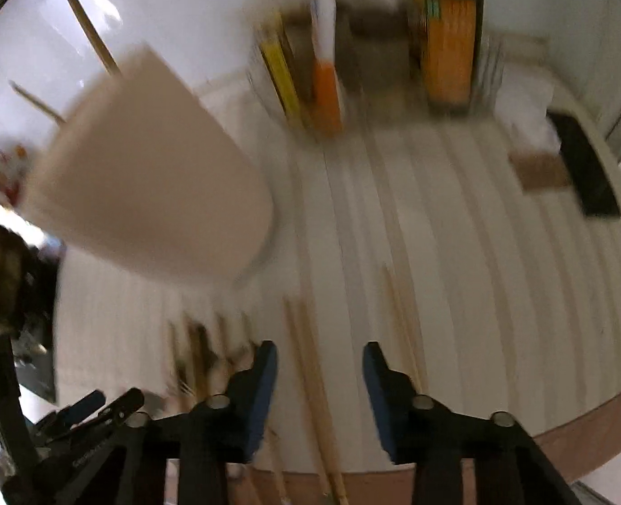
Guess how far the spot at pixel column 370, row 320 is from the lens. [mm] Roughly is fine. Answer in a sentence. It's about 222 millimetres away.
In this picture, how far from the camera is the spot at pixel column 513, row 242? [mm] Roughly is fine. Answer in a sentence. That's 204 millimetres.
How far from the camera would you say the spot at pixel column 456, row 116 is? [mm] Roughly is fine. Tell me briefly. 248 millimetres, roughly.
